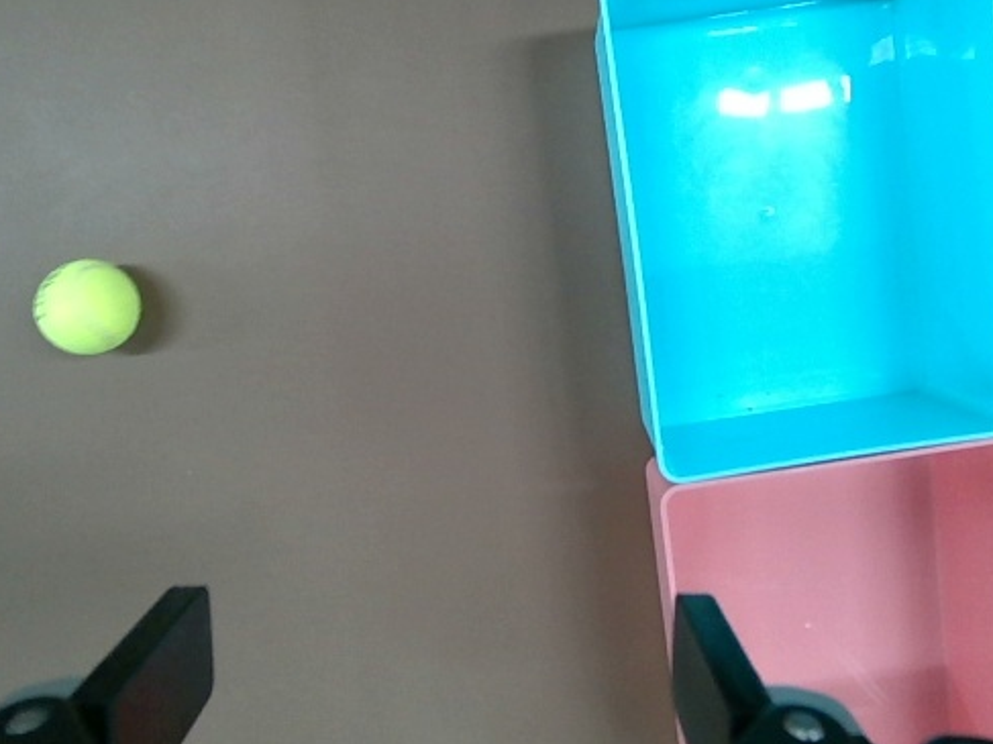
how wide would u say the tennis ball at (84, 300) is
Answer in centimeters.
7.1 centimeters
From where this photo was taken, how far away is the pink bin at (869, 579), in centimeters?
61.7 centimeters
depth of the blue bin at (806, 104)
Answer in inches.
23.0 inches
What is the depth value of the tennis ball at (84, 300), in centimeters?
54.4 centimeters
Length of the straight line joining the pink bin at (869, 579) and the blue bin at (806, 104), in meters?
0.371 meters
